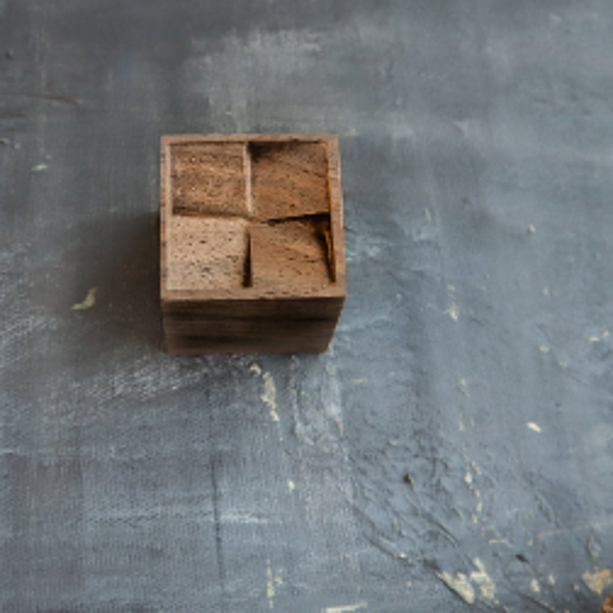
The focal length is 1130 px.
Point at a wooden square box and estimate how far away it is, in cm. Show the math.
Location: (251, 242)
Opposite edges: (249, 351), (254, 135)
Size in the image = √((254 - 249)² + (351 - 135)²) = 216 px
Actual size ≈ 5.3 cm
Depth = focal length × actual size / size in the image = 1130 × 5.3 / 216 = 27.7 cm
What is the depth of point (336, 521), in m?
0.301
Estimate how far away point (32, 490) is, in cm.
30.4
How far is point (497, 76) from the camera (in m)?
0.332
